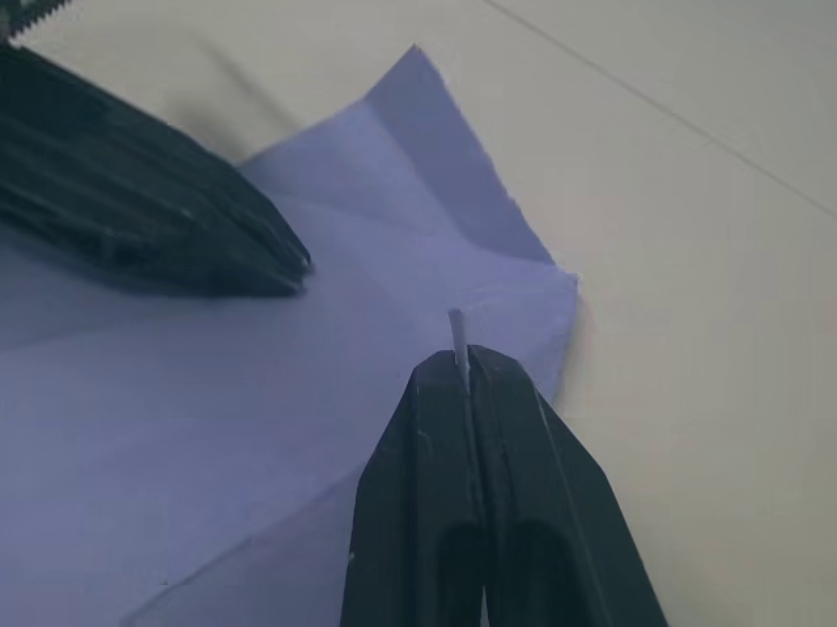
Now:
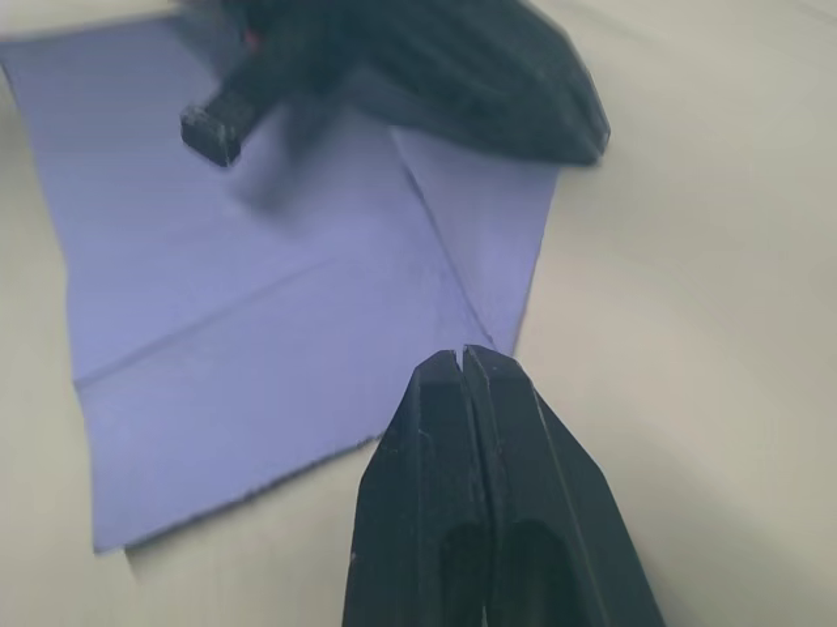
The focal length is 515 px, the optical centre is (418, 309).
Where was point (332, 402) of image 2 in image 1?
out of view
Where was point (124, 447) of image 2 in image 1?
out of view
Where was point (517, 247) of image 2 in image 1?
hidden
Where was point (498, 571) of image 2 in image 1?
on the gripper
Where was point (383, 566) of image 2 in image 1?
on the gripper
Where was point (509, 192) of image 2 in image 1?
hidden
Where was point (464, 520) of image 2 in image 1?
on the gripper
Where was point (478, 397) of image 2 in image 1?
on the gripper
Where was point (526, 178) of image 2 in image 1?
hidden
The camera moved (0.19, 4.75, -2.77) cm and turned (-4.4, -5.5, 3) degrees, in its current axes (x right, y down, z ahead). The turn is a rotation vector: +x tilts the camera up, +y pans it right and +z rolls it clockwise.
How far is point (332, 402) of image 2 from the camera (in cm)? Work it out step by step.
Same point in image 1: out of view, so can't triangulate
Depth by eye ≈ 10.4 cm
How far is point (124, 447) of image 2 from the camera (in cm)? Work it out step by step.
Same point in image 1: out of view, so can't triangulate
Depth by eye ≈ 9.8 cm
